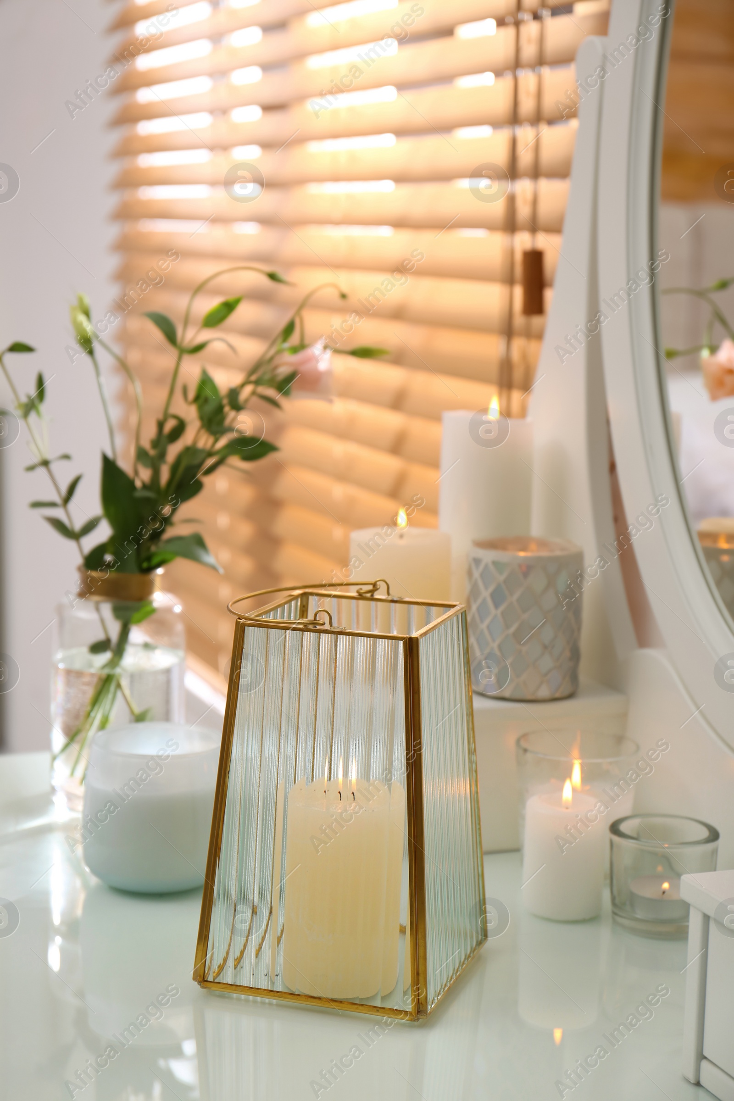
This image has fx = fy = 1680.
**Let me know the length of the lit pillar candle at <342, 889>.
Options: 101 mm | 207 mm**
101 mm

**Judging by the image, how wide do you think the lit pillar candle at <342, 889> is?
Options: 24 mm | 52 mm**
52 mm

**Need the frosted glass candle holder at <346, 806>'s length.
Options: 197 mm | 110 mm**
197 mm

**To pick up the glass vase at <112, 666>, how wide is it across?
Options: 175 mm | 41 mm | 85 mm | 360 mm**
85 mm

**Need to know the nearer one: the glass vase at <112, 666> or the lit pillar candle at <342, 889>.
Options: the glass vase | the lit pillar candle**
the lit pillar candle

